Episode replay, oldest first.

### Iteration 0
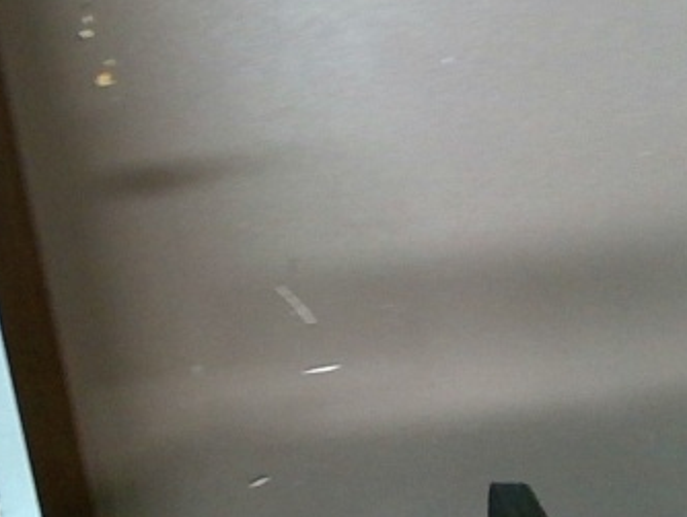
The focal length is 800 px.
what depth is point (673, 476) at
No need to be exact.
27 centimeters

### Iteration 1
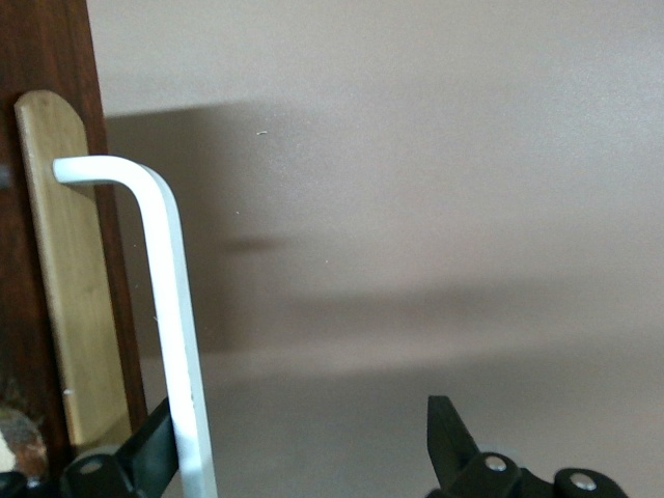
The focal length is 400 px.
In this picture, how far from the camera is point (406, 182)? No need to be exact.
27 centimeters

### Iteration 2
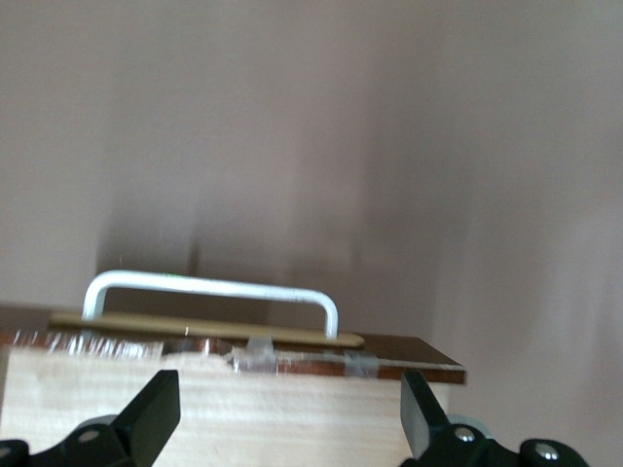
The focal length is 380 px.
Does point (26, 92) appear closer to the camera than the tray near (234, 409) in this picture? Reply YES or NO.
NO
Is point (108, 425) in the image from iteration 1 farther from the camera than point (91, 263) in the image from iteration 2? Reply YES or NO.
NO
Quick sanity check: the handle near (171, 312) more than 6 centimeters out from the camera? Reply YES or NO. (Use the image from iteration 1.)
YES
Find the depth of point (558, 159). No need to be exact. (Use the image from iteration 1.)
27 centimeters
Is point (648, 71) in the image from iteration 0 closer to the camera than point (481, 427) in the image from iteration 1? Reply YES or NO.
YES
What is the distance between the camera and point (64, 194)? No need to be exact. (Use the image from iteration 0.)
27 centimeters
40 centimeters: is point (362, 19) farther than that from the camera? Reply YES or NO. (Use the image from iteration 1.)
NO
